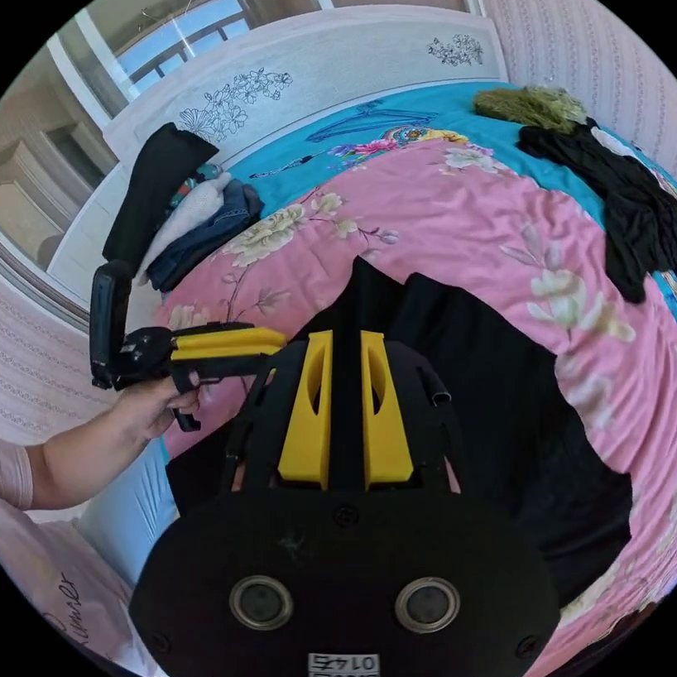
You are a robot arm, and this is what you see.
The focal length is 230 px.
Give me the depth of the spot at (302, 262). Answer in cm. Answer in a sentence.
In camera coordinates, the spot at (302, 262) has a depth of 32.0 cm.
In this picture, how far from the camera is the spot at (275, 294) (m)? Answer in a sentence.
In this image, the depth of the spot at (275, 294) is roughly 0.306 m.
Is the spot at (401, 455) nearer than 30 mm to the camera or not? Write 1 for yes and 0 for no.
0
